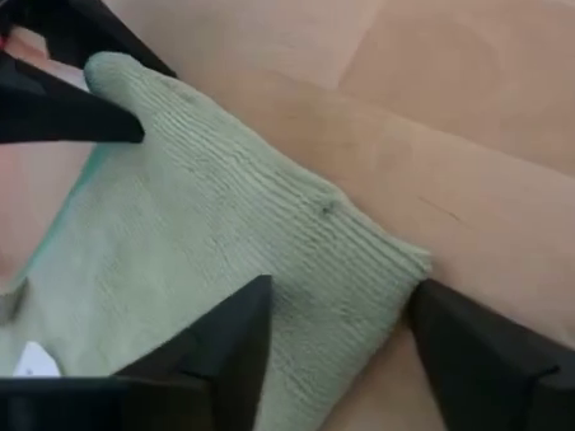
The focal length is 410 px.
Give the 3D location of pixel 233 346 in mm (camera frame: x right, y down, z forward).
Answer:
(-9, 21, 68)

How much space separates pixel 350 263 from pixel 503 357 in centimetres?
5.2

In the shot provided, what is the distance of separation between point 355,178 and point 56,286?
16.7 cm

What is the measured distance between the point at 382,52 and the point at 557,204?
7.3 centimetres

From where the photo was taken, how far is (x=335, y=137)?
136mm

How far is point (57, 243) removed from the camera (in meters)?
0.221

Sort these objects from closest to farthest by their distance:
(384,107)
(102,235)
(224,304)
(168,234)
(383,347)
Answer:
1. (224,304)
2. (383,347)
3. (384,107)
4. (168,234)
5. (102,235)

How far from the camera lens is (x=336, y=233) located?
4.56 inches

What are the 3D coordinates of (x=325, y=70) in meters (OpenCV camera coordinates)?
(0.014, -0.052, 0.147)

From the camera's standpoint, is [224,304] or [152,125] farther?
[152,125]

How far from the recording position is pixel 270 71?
16.4 centimetres

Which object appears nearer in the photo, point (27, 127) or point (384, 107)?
point (384, 107)

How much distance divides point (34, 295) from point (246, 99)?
0.157 meters

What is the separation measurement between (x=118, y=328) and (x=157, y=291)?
27mm

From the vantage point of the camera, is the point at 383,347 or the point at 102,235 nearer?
the point at 383,347

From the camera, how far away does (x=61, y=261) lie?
21.4 cm

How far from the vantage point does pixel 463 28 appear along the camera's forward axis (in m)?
0.119

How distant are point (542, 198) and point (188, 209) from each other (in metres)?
0.117

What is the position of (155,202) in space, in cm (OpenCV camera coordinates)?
(-5.4, -0.5, 17.4)

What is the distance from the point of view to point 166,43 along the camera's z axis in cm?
21.8

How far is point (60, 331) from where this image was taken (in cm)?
19.9

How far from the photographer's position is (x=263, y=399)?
121 mm

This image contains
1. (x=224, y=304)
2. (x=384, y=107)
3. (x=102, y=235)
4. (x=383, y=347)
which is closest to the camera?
(x=224, y=304)
